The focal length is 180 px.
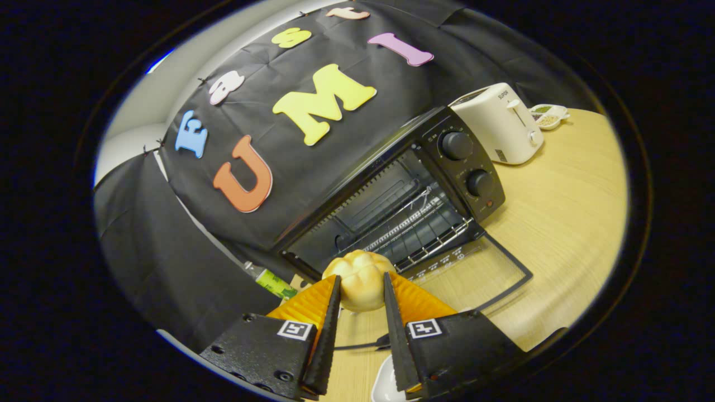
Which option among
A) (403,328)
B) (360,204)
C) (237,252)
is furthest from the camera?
(237,252)

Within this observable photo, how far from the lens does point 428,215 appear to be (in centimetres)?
29.7

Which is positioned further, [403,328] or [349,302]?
[349,302]

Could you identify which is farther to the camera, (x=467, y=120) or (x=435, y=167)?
(x=467, y=120)

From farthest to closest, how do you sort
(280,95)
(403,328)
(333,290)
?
1. (280,95)
2. (333,290)
3. (403,328)

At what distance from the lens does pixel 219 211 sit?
68.9 cm

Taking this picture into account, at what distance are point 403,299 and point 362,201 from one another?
0.340 metres

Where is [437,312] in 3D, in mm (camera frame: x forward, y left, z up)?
(78, -41, -65)

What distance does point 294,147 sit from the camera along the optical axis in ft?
2.010

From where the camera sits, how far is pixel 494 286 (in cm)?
14.4

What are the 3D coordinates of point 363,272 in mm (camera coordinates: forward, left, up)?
(135, -1, -57)

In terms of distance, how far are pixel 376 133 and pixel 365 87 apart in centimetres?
22.5

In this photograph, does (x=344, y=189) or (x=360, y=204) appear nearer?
(x=344, y=189)

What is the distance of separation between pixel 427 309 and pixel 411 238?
21.0 centimetres

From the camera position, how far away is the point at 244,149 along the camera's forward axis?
0.628m

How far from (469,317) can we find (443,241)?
183mm

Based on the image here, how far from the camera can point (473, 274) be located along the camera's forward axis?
18.1 cm

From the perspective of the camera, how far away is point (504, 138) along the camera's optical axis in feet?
0.675

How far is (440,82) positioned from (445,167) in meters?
0.629

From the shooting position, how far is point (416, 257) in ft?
0.806

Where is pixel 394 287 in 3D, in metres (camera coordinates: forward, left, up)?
(0.116, -0.023, -0.063)

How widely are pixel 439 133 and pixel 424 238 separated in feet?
0.567

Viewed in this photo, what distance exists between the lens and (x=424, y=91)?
50.9cm
